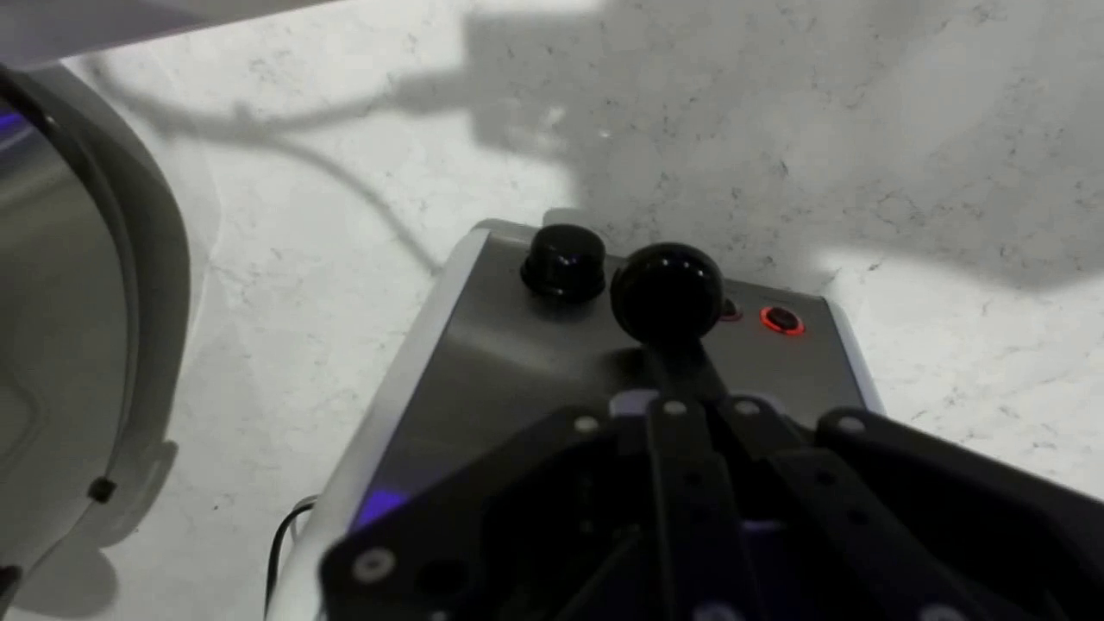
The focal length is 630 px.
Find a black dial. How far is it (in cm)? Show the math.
Location: (561, 270)
Opposite edges: (525, 262), (603, 264)
Span in the image = sqrt((603 - 525)**2 + (264 - 262)**2) = 78 px
Real span ~ 2.6 cm
Distance from the camera = focal length * real span / span in the image = 630 * 2.6 / 78 = 21.0 cm
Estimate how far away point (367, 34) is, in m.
0.231
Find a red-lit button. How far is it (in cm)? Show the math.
Location: (780, 320)
Opposite edges: (761, 312), (804, 328)
Span in the image = sqrt((804 - 761)**2 + (328 - 312)**2) = 46 px
Real span ~ 1.5 cm
Distance from the camera = focal length * real span / span in the image = 630 * 1.5 / 46 = 20.5 cm
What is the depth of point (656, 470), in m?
0.100
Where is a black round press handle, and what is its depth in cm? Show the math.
Location: (668, 283)
Opposite edges: (610, 299), (722, 286)
Span in the image = sqrt((722 - 610)**2 + (299 - 286)**2) = 113 px
Real span ~ 3.1 cm
Distance from the camera = focal length * real span / span in the image = 630 * 3.1 / 113 = 17.3 cm
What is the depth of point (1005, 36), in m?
0.205
